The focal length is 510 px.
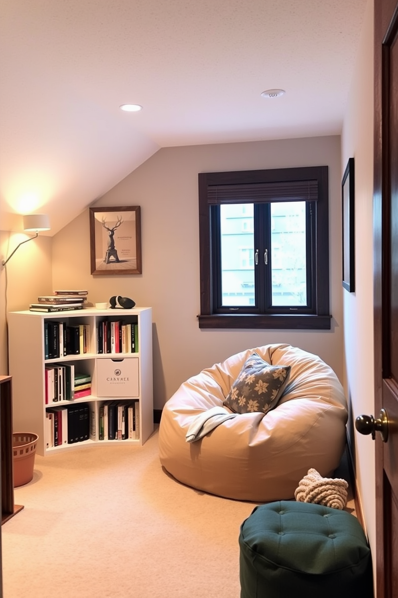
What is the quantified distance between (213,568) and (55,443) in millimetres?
1889

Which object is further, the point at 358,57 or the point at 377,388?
the point at 358,57

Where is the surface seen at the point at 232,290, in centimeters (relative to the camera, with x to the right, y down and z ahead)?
(28, -7, 437)

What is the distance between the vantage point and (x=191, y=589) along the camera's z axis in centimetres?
211

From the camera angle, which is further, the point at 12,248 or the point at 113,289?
the point at 113,289

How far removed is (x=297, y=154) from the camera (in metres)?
4.09

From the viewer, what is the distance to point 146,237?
4.40 metres

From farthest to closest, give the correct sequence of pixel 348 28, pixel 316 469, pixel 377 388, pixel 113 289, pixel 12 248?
1. pixel 113 289
2. pixel 12 248
3. pixel 316 469
4. pixel 348 28
5. pixel 377 388

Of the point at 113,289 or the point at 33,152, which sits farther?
the point at 113,289

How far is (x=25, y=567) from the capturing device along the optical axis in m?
2.30

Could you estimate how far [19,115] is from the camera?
2809 mm

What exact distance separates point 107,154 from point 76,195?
0.50 meters

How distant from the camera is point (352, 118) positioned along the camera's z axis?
9.30ft

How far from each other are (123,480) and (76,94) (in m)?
2.36

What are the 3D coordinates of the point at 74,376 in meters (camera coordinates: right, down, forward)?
(-0.94, 0.58, 3.83)

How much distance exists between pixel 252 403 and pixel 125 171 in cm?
224

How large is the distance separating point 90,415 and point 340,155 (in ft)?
9.25

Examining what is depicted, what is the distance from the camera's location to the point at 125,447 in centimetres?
385

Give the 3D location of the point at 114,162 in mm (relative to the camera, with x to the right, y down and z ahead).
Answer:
(-667, -1073, 4023)

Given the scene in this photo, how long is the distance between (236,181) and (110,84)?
1.58 m

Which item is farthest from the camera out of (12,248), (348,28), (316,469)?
(12,248)

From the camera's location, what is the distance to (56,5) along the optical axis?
2.05m

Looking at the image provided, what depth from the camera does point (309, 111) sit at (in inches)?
136
